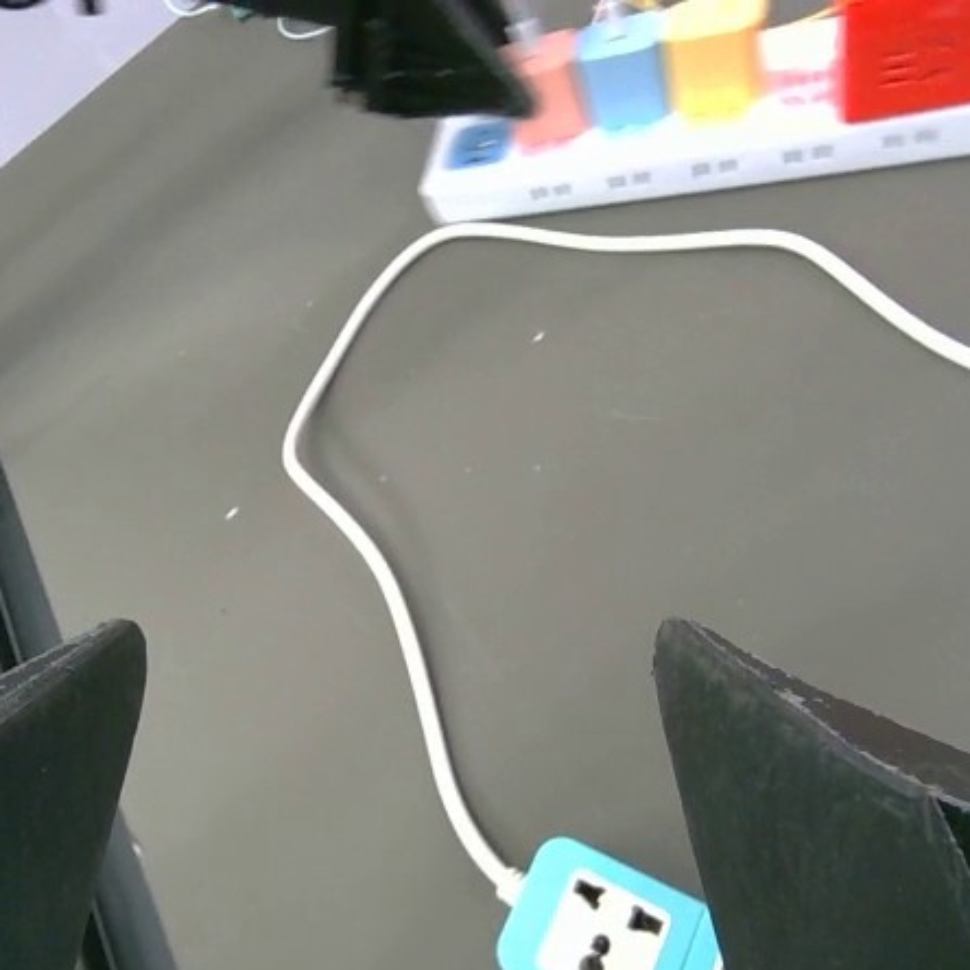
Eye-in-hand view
Moving the plug at (x=604, y=940) over to the red adapter cube at (x=914, y=55) requires a horizontal shift in the frame to the right.
Looking at the image, the red adapter cube at (x=914, y=55) is positioned relative to the plug at (x=604, y=940) in this vertical direction: up.
